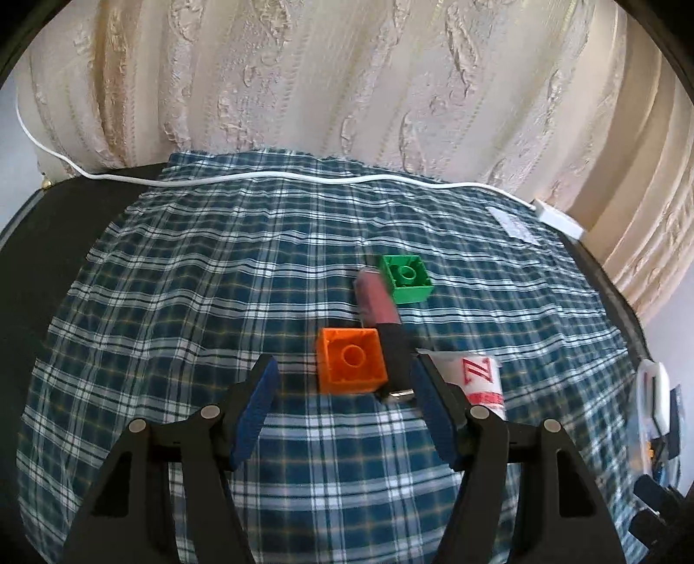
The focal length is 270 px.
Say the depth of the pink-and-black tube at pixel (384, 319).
The pink-and-black tube at pixel (384, 319) sits about 0.162 metres away.

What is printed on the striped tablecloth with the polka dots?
No polka dots; the cloth is plaid.

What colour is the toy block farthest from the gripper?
Green.

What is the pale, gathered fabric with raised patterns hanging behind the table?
A curtain.

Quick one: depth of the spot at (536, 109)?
Depth: 0.251 metres.

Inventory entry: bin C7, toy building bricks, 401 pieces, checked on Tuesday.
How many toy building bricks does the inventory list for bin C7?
The inventory lists 401 pieces for bin C7.

